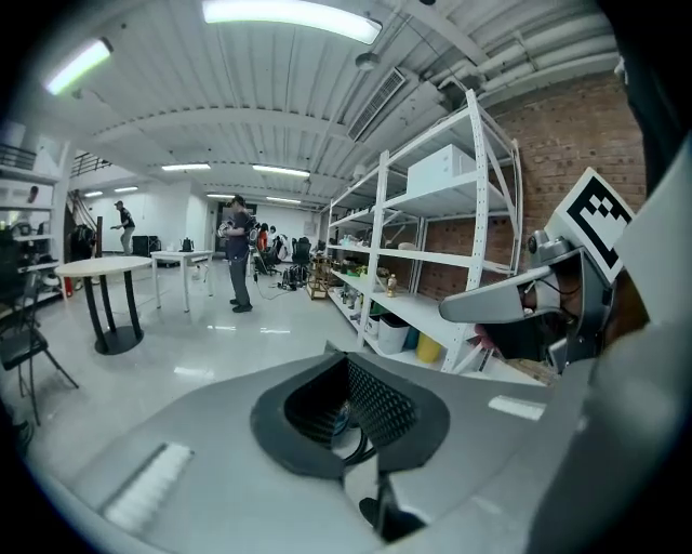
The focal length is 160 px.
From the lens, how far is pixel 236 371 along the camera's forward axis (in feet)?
3.218

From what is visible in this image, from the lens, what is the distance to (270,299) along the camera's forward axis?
2630 mm

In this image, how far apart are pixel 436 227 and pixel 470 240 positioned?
1.363 ft

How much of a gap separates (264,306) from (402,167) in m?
2.488

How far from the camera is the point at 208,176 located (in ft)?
11.492

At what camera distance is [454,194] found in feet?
2.716

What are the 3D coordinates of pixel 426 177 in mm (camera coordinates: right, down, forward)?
(550, -648, 946)

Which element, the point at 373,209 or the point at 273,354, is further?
the point at 373,209

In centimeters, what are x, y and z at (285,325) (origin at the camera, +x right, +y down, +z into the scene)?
(-71.1, 61.9, 184.8)

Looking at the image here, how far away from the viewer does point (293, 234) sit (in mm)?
5671

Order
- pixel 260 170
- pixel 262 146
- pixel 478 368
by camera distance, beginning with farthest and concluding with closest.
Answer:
pixel 260 170 > pixel 262 146 > pixel 478 368

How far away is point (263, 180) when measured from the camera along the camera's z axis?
4237 mm

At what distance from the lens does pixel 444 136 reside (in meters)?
0.802

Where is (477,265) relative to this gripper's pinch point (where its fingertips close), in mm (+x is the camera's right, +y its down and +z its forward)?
(574, -89, 495)

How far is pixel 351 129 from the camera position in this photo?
180.4cm

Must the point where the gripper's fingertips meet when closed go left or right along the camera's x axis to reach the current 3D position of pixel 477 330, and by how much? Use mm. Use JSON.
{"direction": "right", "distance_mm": 134}

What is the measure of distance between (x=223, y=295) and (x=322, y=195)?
4661mm

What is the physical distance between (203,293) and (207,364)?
190.5 centimetres

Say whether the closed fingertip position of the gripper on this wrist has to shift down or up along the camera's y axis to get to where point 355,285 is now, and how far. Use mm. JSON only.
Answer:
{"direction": "down", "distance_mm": 78}

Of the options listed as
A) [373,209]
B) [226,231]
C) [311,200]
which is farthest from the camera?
[311,200]

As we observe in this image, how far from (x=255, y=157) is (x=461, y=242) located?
4.131 m

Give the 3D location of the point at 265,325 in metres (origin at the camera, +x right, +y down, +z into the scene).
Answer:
(-0.937, 0.606, 1.761)

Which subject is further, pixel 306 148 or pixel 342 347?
pixel 306 148

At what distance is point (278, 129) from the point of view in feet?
6.815

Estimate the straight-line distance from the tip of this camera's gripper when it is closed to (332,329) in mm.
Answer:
1904

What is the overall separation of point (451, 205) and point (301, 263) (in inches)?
184.90

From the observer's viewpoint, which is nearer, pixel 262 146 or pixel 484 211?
pixel 484 211
